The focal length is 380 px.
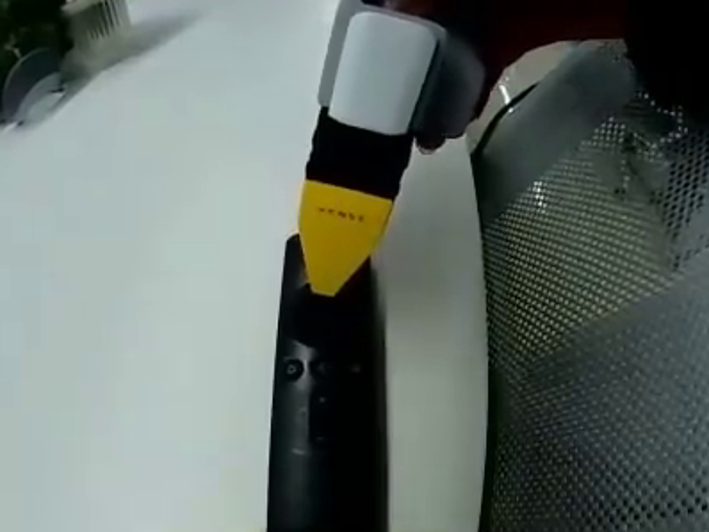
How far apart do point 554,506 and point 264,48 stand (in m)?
0.435

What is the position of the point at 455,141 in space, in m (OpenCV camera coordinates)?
(0.067, -0.087, 0.240)

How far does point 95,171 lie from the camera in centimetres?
22.4

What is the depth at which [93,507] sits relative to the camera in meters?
0.099

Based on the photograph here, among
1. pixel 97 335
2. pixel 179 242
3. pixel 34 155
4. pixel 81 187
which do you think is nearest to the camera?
pixel 97 335

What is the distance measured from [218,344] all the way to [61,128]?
32.5cm

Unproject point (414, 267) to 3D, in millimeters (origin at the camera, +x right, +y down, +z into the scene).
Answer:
(27, 0, 172)

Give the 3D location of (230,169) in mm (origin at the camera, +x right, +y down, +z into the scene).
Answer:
(-72, -61, 215)

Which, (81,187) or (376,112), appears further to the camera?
(81,187)

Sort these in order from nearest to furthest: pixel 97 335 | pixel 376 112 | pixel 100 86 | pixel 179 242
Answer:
pixel 376 112 < pixel 97 335 < pixel 179 242 < pixel 100 86

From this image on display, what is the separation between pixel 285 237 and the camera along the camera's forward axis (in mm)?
181

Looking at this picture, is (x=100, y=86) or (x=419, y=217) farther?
(x=100, y=86)

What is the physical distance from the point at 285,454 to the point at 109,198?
0.650 ft

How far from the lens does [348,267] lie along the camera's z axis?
0.121m

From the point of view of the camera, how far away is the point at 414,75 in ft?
0.259

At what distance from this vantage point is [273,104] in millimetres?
266

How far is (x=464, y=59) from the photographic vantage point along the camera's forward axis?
81 mm

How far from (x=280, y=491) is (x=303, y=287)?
75 mm

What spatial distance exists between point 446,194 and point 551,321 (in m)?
0.095

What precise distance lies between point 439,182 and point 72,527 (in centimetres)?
25.1

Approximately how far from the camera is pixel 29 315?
0.151m

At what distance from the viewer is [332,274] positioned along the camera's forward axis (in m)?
0.124

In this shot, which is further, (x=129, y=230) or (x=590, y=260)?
(x=129, y=230)
